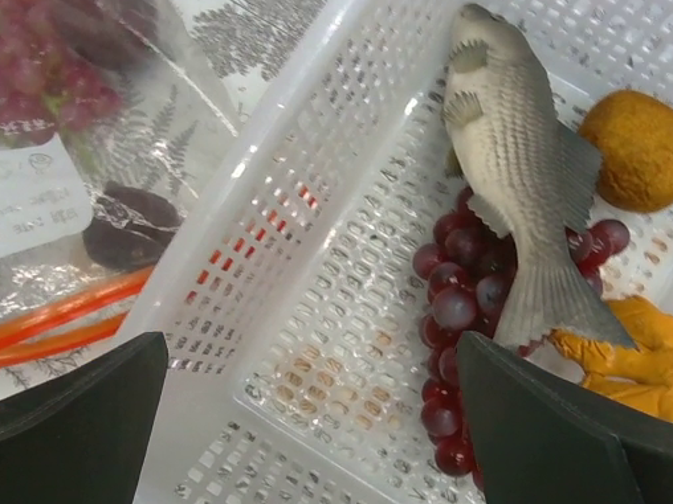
Would a gripper nudging the orange fruit near <645, 148> straight to the image's closest side edge push it right or left?
right
If the arm must grab whichever item is horizontally nearer the left edge of the image, which does it take, the orange fruit near <645, 148> or the grey fish?
the grey fish
Would rotating the camera to the right push the grey fish further from the centre of view?
no
